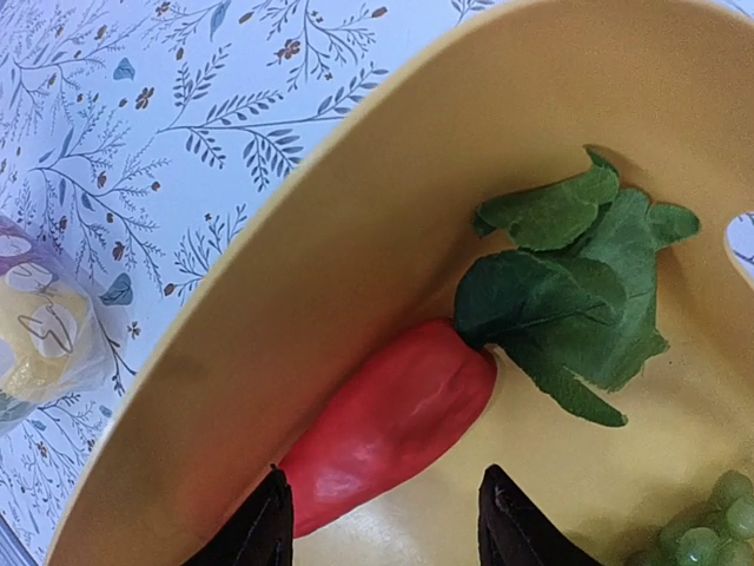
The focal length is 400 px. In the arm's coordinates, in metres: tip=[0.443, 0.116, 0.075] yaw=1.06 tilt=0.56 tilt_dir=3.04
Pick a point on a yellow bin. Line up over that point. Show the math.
Yellow bin: pixel (359, 250)
Spot straight below the gripper: (402, 454)
Error right in the picture ≈ 0.003 m
Error up in the picture ≈ 0.056 m
Picture right, in the arm's axes = (cos(yaw), sin(yaw)) = (cos(1.06), sin(1.06)) = (0.489, 0.872)
Picture up, in the arm's axes = (-sin(yaw), cos(yaw)) = (-0.872, 0.489)
Move = error right × picture right + error up × picture up = 0.003 × (0.489, 0.872) + 0.056 × (-0.872, 0.489) = (-0.047, 0.030) m
New position = tip + move = (0.443, 0.116) + (-0.047, 0.030) = (0.396, 0.146) m
Length of the move = √((-0.047)² + 0.030²) = 0.056 m
Lined up before the move (within 0.02 m)? 0.056 ≥ 0.02, so no
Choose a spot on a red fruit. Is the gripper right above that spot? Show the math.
Red fruit: pixel (422, 389)
Spot straight below the gripper: (402, 454)
Error right in the picture ≈ 0.007 m
Error up in the picture ≈ 0.021 m
Picture right, in the arm's axes = (cos(yaw), sin(yaw)) = (cos(1.06), sin(1.06)) = (0.489, 0.872)
Picture up, in the arm's axes = (-sin(yaw), cos(yaw)) = (-0.872, 0.489)
Move = error right × picture right + error up × picture up = 0.007 × (0.489, 0.872) + 0.021 × (-0.872, 0.489) = (-0.015, 0.016) m
New position = tip + move = (0.443, 0.116) + (-0.015, 0.016) = (0.428, 0.132) m
Length of the move = √((-0.015)² + 0.016²) = 0.022 m
Lined up (within 0.02 m)? 0.022 ≥ 0.02, so no
